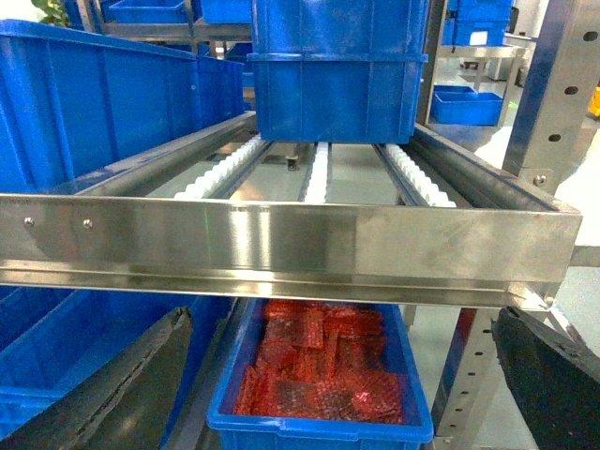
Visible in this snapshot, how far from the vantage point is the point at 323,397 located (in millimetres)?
708

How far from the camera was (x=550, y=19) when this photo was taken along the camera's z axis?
1.210ft

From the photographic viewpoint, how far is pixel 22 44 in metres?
0.349

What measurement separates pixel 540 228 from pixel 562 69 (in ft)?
0.562

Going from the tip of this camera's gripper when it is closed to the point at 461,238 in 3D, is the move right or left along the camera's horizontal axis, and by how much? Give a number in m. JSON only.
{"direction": "right", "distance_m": 0.124}

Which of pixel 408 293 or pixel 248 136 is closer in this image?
pixel 408 293

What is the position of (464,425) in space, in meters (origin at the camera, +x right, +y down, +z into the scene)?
(0.286, 0.345, 0.671)

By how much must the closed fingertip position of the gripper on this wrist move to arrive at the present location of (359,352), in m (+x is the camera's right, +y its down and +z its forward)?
(0.116, 0.252, 0.769)

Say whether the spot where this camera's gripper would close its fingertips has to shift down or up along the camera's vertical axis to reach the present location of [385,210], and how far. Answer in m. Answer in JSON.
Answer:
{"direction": "up", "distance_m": 0.042}

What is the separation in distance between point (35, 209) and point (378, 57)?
2.000 feet

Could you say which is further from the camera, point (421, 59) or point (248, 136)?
point (248, 136)

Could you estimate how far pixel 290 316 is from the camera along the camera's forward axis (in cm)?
92.5

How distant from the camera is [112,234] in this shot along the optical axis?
0.346 meters

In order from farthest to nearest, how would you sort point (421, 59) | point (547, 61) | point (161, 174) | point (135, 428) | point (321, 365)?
point (321, 365) > point (421, 59) > point (161, 174) > point (547, 61) > point (135, 428)

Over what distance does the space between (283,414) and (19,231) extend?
49.3cm

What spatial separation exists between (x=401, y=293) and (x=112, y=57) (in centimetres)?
46.3

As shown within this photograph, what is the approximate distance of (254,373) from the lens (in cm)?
74.6

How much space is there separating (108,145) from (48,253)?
189mm

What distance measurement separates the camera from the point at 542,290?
345mm

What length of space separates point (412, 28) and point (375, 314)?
621 millimetres

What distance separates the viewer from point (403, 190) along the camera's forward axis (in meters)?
0.545

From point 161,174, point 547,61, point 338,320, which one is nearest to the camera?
point 547,61

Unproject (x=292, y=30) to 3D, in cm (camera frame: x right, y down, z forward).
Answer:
(-2.3, -38.5, 71.1)

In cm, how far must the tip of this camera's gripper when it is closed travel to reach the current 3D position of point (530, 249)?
28.6

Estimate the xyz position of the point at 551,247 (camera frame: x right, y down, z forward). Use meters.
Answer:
(0.210, 0.012, 0.318)

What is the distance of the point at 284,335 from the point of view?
874 millimetres

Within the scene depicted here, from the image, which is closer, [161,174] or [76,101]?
[76,101]
